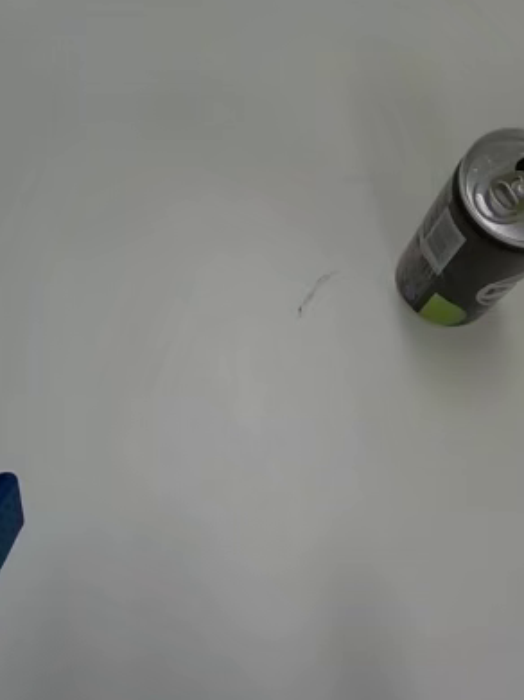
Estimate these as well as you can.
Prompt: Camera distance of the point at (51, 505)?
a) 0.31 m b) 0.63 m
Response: a)

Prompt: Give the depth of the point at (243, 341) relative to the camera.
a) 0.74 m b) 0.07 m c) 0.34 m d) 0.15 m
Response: c)

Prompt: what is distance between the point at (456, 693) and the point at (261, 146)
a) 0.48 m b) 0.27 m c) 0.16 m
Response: b)

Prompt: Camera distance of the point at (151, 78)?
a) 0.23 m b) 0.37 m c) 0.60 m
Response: b)

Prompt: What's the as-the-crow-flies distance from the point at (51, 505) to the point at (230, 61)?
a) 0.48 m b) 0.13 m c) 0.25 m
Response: c)

